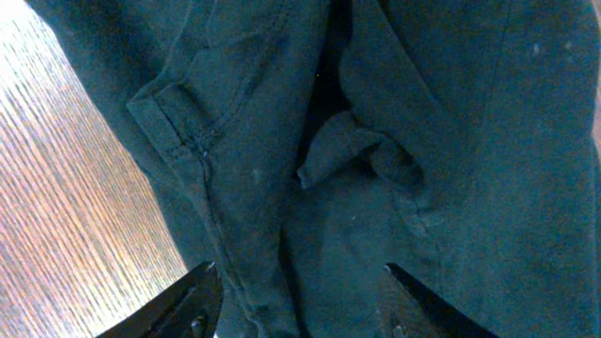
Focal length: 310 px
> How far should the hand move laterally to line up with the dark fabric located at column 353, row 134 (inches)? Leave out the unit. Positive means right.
+0.8
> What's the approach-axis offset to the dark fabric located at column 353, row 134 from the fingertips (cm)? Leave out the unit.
3.8
